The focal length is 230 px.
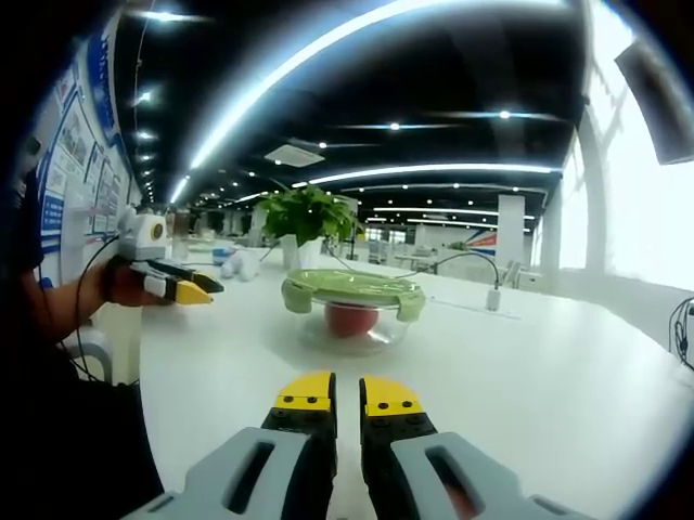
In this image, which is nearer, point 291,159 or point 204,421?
point 204,421

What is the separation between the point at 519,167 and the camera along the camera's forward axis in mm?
3293

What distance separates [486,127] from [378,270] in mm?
3261

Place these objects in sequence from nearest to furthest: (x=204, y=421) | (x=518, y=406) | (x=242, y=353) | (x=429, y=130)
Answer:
(x=204, y=421) < (x=518, y=406) < (x=242, y=353) < (x=429, y=130)

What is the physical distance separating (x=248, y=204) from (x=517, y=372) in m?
6.006

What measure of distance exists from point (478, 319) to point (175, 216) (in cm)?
110.6

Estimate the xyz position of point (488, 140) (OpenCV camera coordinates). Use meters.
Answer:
(2.173, -2.143, 2.980)

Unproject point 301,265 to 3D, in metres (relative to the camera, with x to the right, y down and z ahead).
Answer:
(-0.207, -0.004, 0.807)

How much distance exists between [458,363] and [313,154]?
15.827ft

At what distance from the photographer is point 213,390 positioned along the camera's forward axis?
0.131m

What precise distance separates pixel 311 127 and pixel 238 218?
3064mm

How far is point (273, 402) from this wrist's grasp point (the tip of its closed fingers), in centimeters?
8.8

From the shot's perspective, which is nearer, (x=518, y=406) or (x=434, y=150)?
(x=518, y=406)

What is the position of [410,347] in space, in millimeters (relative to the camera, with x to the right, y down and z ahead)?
(64, 101, 271)

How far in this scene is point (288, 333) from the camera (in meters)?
0.274

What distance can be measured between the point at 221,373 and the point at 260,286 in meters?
0.366

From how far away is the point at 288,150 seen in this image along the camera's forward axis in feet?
13.134

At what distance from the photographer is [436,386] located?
0.183 meters

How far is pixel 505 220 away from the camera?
15.583ft

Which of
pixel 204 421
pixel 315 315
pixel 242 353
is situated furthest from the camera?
pixel 315 315

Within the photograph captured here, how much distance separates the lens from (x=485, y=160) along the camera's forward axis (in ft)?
11.792

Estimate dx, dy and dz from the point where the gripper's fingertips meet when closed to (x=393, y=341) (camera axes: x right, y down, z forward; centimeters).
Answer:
(3.2, 4.1, 15.6)

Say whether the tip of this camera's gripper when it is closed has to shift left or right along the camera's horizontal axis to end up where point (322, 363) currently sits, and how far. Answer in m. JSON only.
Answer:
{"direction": "left", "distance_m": 0.048}

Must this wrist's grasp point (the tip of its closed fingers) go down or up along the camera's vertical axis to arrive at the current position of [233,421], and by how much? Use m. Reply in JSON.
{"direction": "down", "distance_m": 0.045}

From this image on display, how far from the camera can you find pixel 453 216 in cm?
538.3

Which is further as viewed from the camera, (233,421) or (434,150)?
(434,150)

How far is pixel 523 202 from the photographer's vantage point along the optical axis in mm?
4565
